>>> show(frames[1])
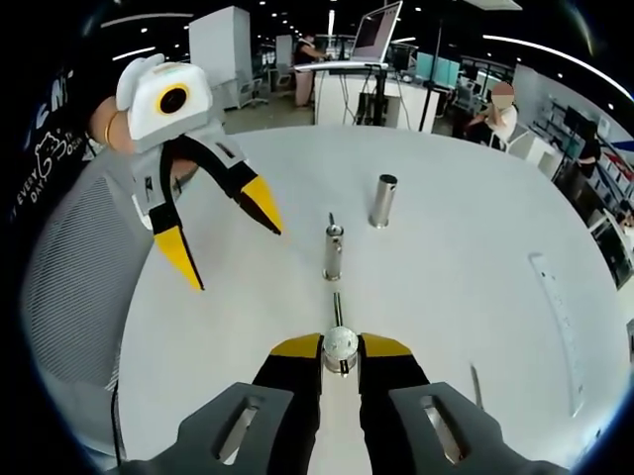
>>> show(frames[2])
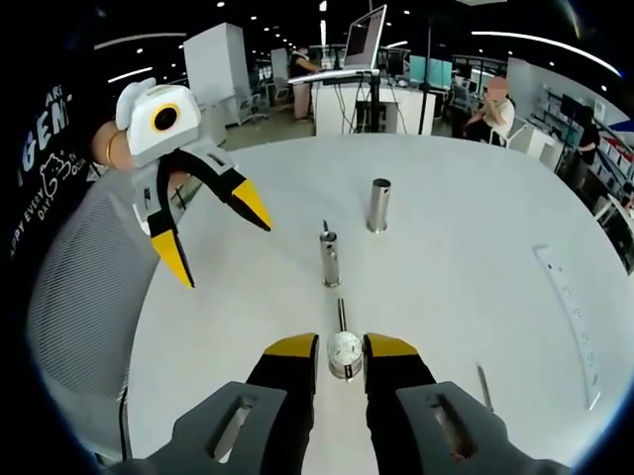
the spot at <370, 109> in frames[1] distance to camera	2.204 m
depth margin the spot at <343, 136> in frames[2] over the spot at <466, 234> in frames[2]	0.259 m
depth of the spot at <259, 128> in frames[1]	2.480 m
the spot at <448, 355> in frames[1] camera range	0.149 m
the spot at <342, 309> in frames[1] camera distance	0.183 m
